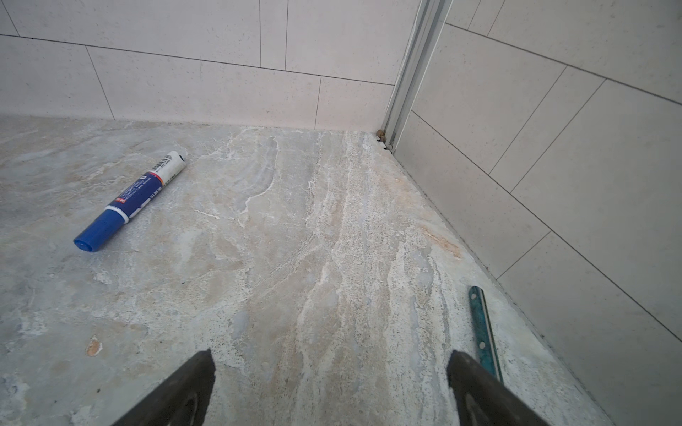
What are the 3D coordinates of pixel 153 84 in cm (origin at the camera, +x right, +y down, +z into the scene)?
(-25.6, -20.0, 35.0)

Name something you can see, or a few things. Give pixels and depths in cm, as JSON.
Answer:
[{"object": "marker pen", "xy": [129, 200], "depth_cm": 21.6}]

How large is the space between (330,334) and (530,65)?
1.108 feet

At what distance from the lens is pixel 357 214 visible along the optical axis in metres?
0.292

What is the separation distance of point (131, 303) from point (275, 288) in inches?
4.08

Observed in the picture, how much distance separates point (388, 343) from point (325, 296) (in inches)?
2.45

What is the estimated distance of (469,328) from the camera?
0.703 feet

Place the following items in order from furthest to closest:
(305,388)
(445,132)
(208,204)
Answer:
(445,132) → (208,204) → (305,388)

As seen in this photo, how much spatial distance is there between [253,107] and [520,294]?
0.460 metres

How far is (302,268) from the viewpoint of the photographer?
0.738ft

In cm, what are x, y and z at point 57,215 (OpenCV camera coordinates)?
(-24.2, -1.3, 21.3)

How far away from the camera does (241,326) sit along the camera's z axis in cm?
18.0

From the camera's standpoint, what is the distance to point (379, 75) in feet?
1.387

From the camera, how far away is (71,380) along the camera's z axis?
141 mm

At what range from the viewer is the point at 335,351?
0.593 feet

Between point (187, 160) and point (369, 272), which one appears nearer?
point (369, 272)

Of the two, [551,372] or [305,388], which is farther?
[551,372]

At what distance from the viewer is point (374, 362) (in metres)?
0.180
